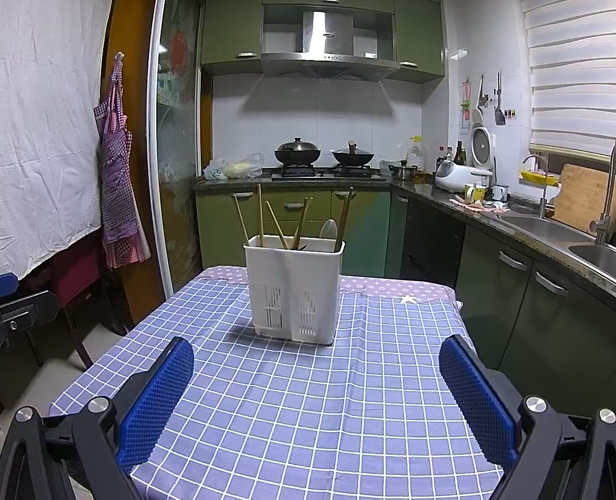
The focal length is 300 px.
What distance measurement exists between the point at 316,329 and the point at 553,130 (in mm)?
1602

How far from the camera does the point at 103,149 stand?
44.51 inches

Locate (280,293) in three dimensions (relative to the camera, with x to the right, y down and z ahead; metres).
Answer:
(-0.041, 0.066, 0.457)

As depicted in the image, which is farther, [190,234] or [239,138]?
[239,138]

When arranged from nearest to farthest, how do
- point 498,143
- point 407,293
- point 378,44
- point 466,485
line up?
point 466,485 < point 407,293 < point 498,143 < point 378,44

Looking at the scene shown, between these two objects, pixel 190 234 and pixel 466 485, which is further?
pixel 190 234

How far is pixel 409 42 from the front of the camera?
5.718ft

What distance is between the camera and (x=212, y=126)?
86.61 inches

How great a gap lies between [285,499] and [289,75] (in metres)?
2.468

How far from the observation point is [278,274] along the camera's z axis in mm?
445

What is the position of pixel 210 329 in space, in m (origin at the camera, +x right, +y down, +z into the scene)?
(-0.171, 0.140, 0.503)

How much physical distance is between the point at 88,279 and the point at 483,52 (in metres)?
2.721

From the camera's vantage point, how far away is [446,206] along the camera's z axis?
1226 millimetres

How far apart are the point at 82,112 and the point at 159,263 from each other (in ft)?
2.753

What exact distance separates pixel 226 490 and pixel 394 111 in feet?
8.575

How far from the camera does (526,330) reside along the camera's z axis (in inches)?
28.63

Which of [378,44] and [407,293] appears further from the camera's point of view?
[378,44]

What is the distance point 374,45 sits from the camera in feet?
6.849

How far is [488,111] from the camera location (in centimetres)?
154.3

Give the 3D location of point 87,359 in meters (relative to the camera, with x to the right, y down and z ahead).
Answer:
(-1.135, 0.553, 1.177)

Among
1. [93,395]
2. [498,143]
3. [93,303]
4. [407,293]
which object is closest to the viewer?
[93,395]

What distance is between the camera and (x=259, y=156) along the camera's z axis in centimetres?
213.0

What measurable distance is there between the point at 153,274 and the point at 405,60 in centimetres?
214.2
